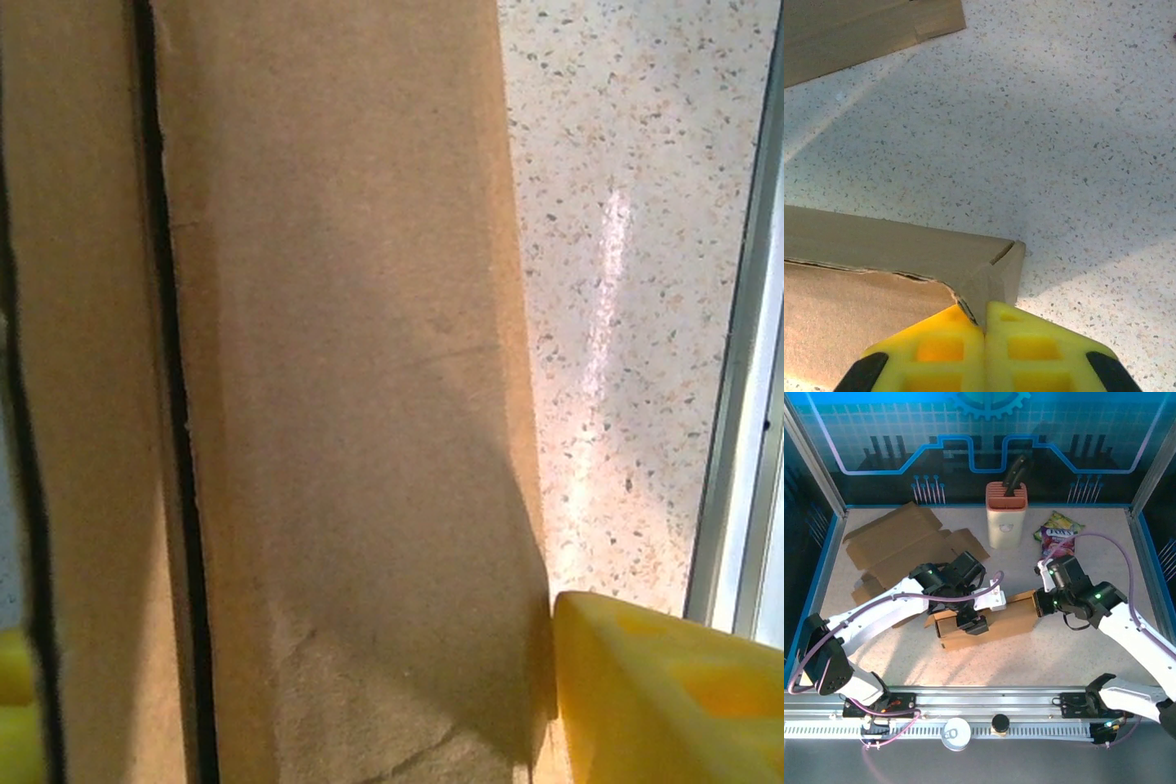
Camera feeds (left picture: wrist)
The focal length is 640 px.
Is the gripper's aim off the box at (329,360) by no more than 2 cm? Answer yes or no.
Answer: No
